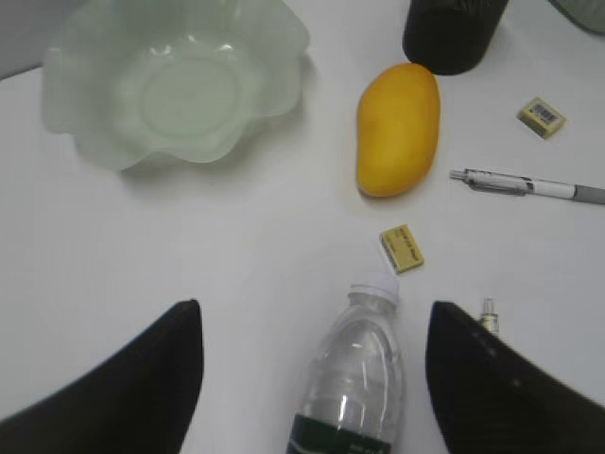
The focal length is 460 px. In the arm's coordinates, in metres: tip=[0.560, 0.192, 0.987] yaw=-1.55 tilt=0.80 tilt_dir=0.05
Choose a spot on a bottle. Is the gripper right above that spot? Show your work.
Bottle: pixel (350, 411)
Going straight down, the gripper lands at: (317, 390)
Offset right in the image ≈ 0.018 m
Offset up in the image ≈ -0.011 m
Image right, in the arm's axes = (cos(yaw), sin(yaw)) = (cos(-1.55), sin(-1.55)) = (0.021, -1.000)
Image up, in the arm's axes = (-sin(yaw), cos(yaw)) = (1.000, 0.021)
Move = offset right * image right + offset up * image up = 0.018 * (0.021, -1.000) + (-0.011) * (1.000, 0.021) = (-0.011, -0.018) m
Goal = tip + move = (0.560, 0.192) + (-0.011, -0.018) = (0.549, 0.174) m
Distance to move = sqrt((-0.011)^2 + (-0.018)^2) = 0.021 m
Lined up (within 0.02 m)? 0.021 >= 0.02, so no
